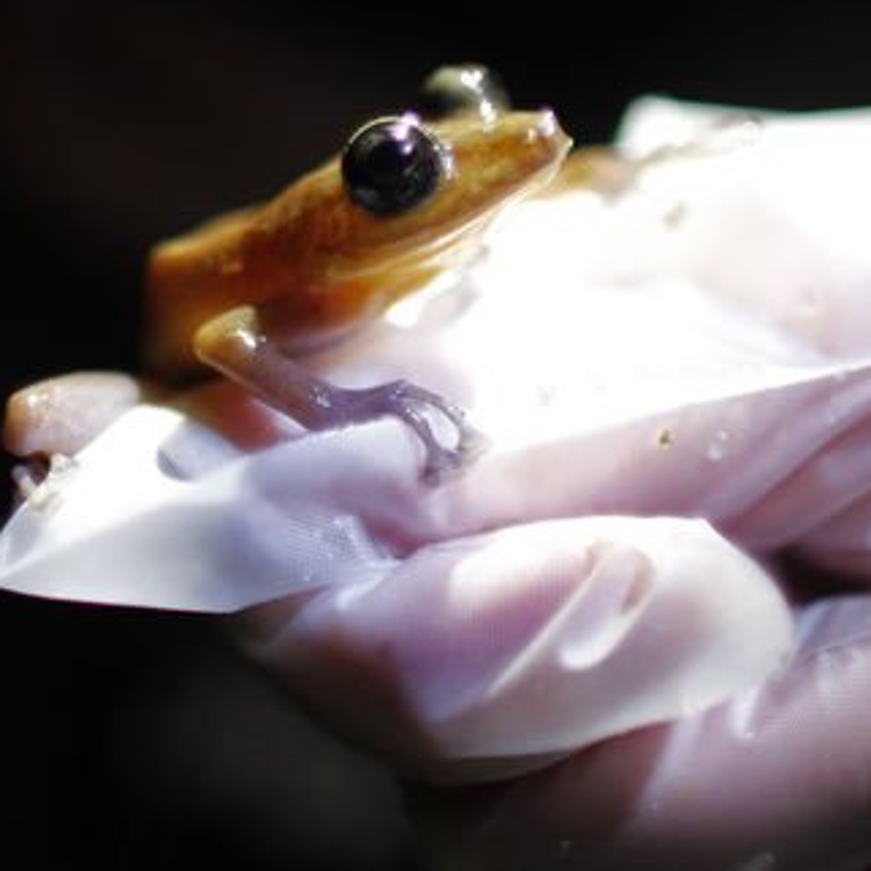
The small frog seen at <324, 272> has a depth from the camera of 118 millimeters.
